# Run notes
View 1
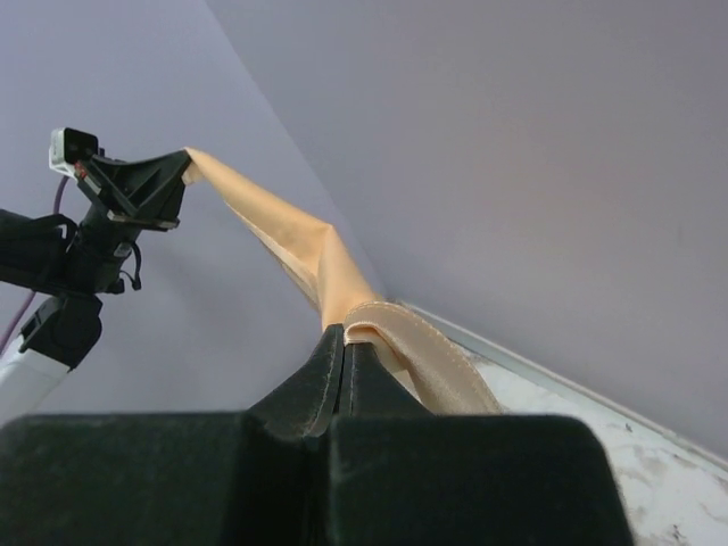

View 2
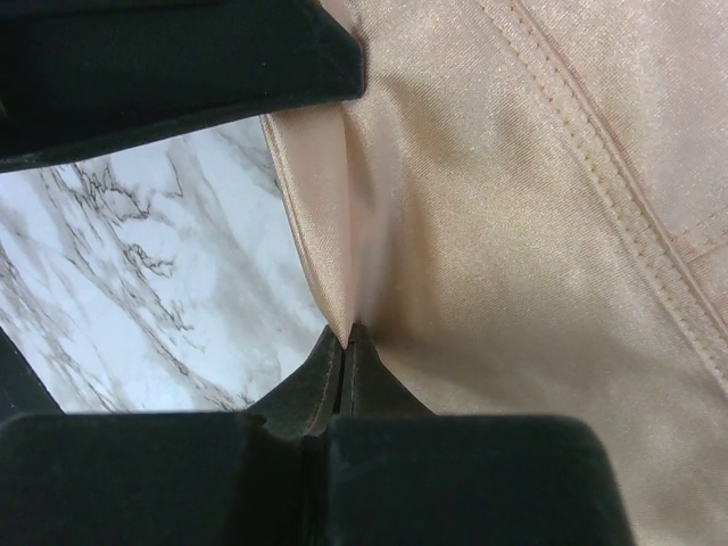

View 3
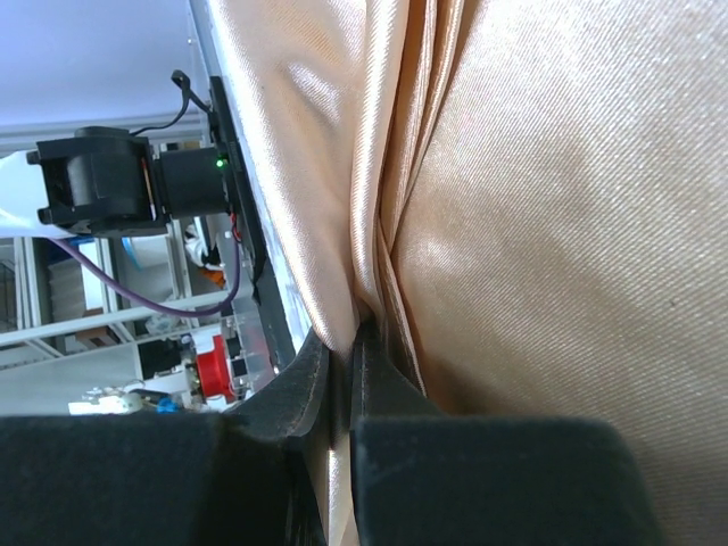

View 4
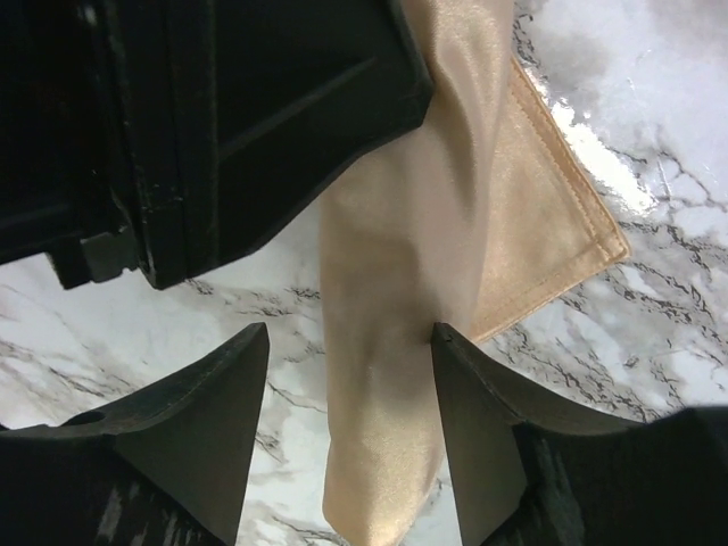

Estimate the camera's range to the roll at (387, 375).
Approx. 15.5 cm.

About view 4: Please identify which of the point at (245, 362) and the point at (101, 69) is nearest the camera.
The point at (101, 69).

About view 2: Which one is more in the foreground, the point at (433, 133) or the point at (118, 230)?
The point at (433, 133).

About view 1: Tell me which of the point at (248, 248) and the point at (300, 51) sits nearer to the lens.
The point at (300, 51).

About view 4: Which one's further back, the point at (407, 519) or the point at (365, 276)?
The point at (407, 519).

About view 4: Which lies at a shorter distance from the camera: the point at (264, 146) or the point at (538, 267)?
The point at (264, 146).

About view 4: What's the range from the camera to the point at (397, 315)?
Approx. 14.8 cm.

